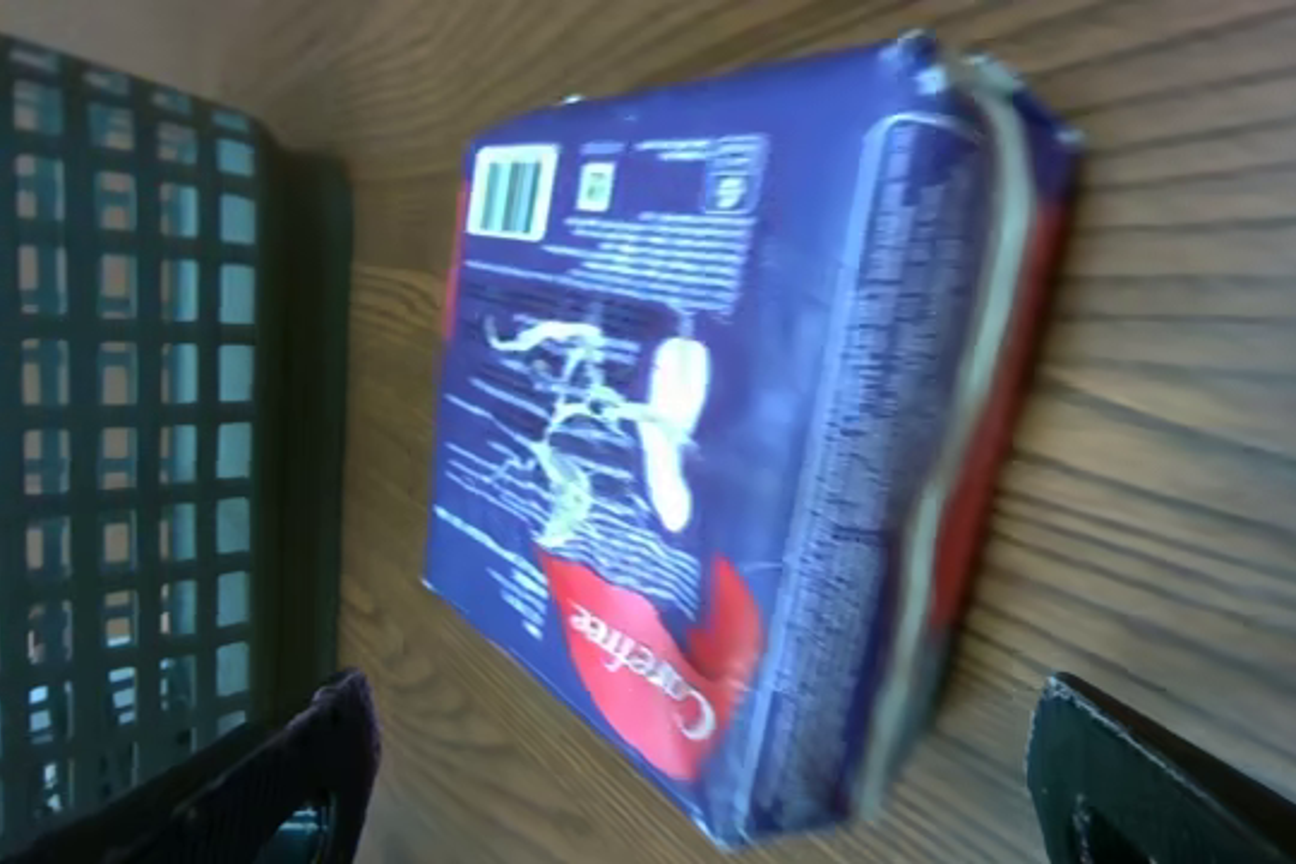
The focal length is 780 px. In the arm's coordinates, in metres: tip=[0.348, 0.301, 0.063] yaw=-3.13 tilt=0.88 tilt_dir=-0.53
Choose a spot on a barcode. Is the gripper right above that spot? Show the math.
Barcode: at (517, 169)
Going straight down, the gripper lands at: (861, 654)
Offset right in the image ≈ -0.074 m
Offset up in the image ≈ 0.087 m
Image right, in the arm's axes = (cos(yaw), sin(yaw)) = (cos(-3.13), sin(-3.13)) = (-1.000, -0.012)
Image up, in the arm's axes = (-sin(yaw), cos(yaw)) = (0.012, -1.000)
Move = offset right × image right + offset up × image up = -0.074 × (-1.000, -0.012) + 0.087 × (0.012, -1.000) = (0.075, -0.086) m
Goal = tip + move = (0.348, 0.301) + (0.075, -0.086) = (0.423, 0.215) m
Distance to move = √(0.075² + (-0.086)²) = 0.114 m
Lined up (within 0.02 m)? 0.114 ≥ 0.02, so no
